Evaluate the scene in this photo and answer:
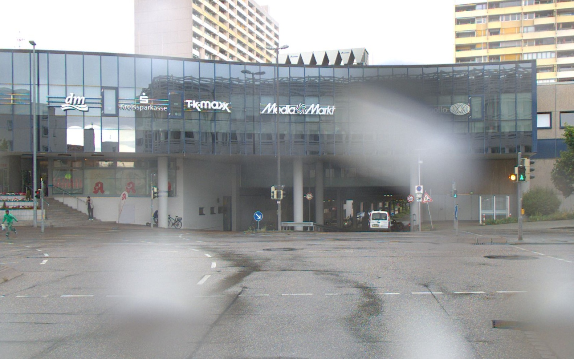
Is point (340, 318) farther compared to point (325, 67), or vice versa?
point (325, 67)

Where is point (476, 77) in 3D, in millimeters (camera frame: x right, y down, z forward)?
(15187, -7821, 47118)

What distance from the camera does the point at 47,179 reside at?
47.1m

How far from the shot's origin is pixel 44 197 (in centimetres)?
3820

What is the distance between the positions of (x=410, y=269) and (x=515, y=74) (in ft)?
125

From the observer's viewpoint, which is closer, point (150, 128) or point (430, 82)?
point (150, 128)

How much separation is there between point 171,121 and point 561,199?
30.9 m

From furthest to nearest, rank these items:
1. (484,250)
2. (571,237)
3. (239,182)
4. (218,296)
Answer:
(239,182)
(571,237)
(484,250)
(218,296)

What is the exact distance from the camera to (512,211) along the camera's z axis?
2094 inches

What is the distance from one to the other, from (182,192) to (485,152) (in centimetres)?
2512

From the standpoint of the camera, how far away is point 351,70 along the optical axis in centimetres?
4762

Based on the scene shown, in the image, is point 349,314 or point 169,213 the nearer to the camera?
point 349,314

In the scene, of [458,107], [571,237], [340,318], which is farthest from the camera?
[458,107]

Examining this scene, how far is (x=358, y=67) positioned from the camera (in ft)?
157

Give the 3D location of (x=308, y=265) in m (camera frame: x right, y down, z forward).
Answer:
(0.52, 1.98, 14.12)

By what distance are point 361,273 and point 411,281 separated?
6.23 ft

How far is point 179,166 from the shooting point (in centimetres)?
4957

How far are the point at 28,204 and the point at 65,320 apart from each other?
39133mm

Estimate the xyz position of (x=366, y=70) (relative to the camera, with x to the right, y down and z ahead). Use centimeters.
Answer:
(645, -844, 4783)

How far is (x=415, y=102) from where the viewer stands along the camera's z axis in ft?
156

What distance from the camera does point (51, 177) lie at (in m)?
47.0

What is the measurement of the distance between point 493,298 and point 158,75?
127ft

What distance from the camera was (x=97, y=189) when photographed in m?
47.6
